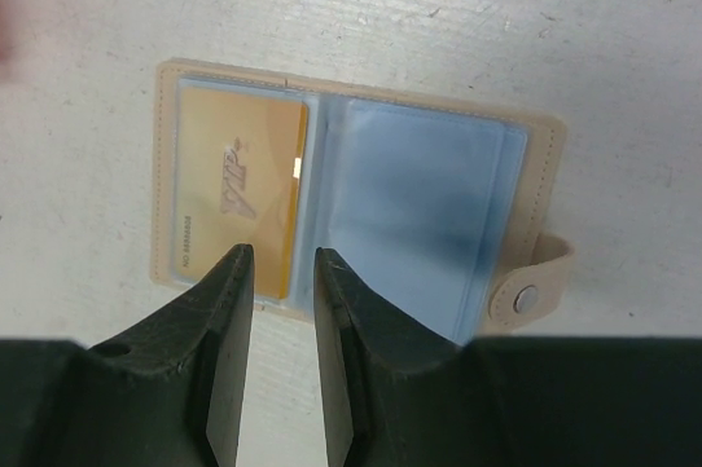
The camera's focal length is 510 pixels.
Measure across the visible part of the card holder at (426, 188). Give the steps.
Actual size ~ 16.2 cm
Edges: (155, 176), (540, 233)
Size in the image = sqrt((540 - 155)**2 + (233 - 176)**2) = 389 px
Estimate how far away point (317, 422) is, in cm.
24.2
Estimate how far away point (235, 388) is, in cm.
10.4
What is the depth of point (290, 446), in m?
0.251
